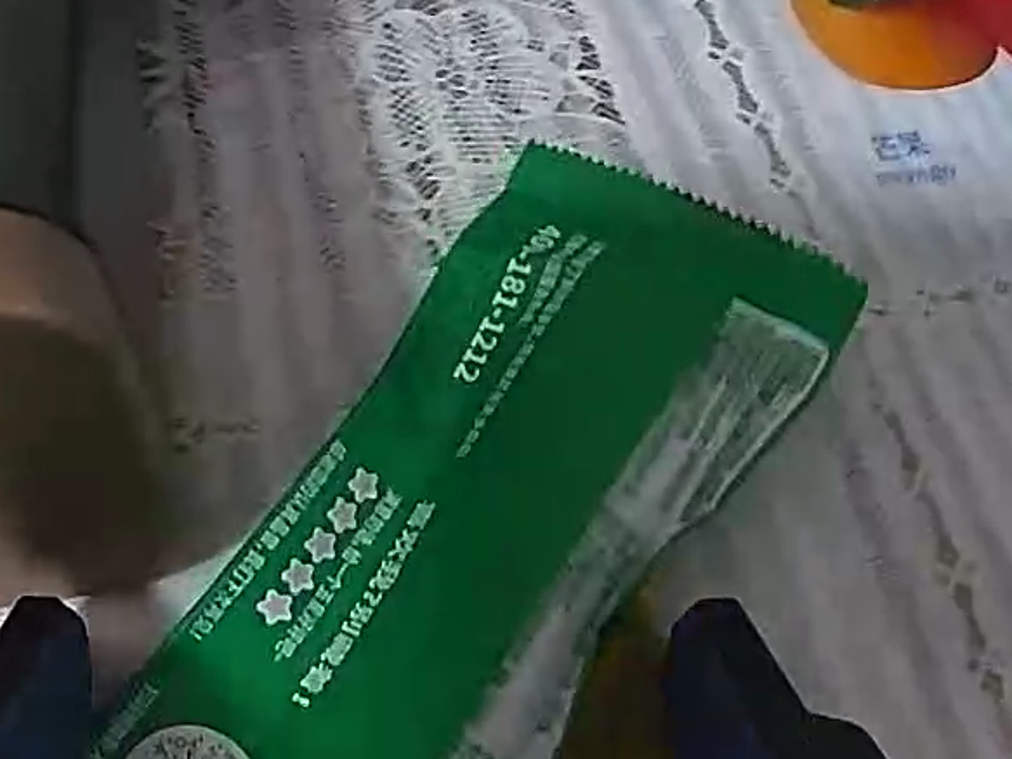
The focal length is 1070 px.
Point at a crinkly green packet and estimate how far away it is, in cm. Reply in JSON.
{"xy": [446, 629], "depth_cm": 11.2}
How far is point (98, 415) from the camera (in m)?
0.091
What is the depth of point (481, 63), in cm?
17.0
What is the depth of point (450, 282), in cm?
13.3
